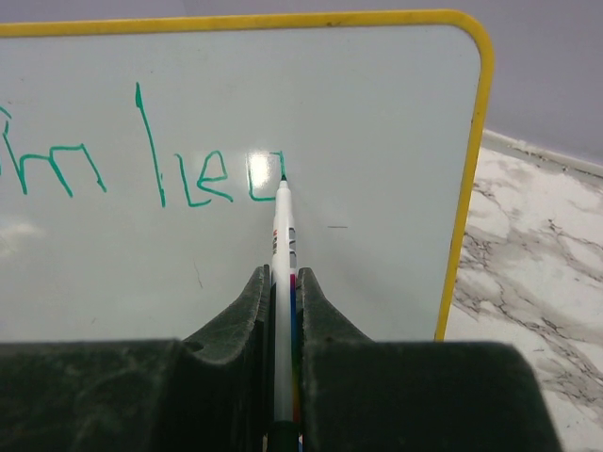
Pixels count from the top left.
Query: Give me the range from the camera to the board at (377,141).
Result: Approximately 187 mm
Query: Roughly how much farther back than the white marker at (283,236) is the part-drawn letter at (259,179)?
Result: Approximately 43 mm
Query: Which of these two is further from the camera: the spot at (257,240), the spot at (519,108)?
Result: The spot at (519,108)
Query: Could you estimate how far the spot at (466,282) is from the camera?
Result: Approximately 363 mm
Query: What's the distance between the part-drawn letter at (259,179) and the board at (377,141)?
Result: Approximately 65 mm
